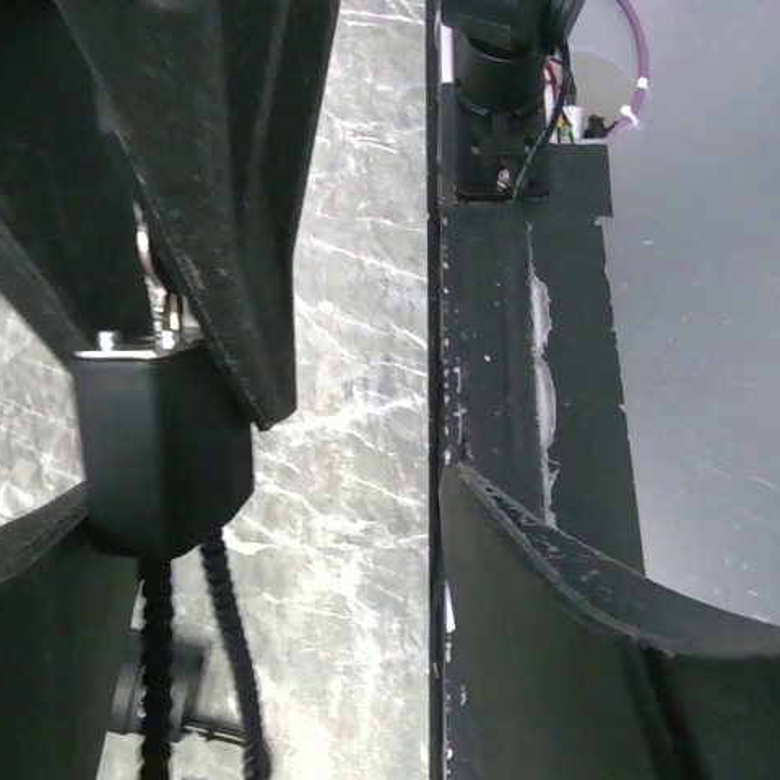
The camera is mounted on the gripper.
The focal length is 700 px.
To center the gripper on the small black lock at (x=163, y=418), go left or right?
left
